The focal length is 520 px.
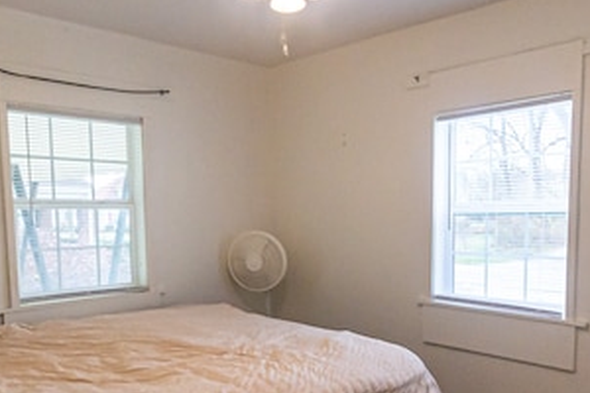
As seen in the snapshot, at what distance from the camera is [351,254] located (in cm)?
375

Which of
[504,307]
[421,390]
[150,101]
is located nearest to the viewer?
[421,390]

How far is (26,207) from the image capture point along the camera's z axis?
10.6ft

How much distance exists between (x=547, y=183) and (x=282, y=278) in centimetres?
197

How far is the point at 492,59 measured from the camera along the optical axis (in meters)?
2.97

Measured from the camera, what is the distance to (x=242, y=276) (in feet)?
12.6

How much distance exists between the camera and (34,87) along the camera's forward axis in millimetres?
3237

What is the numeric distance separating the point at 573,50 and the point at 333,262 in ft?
6.81

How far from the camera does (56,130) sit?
3.39 meters

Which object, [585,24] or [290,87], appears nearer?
[585,24]

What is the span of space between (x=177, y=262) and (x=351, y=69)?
185 cm

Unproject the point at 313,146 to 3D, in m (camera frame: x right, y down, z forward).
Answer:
(0.16, -0.36, 4.03)

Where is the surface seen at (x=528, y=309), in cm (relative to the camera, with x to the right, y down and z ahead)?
(132, 64, 281)

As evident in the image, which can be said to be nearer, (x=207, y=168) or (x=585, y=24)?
(x=585, y=24)

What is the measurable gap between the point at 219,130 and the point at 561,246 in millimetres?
2545

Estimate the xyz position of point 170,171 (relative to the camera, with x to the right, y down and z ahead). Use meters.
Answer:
(-0.87, -0.15, 3.80)

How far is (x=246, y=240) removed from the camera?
3.81 m

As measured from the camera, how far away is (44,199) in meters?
3.31

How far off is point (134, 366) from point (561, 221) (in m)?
2.26

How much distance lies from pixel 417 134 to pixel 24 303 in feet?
8.54

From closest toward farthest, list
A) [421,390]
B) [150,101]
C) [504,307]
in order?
[421,390]
[504,307]
[150,101]

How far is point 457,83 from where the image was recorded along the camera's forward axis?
313 centimetres

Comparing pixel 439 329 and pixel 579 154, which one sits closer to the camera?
pixel 579 154
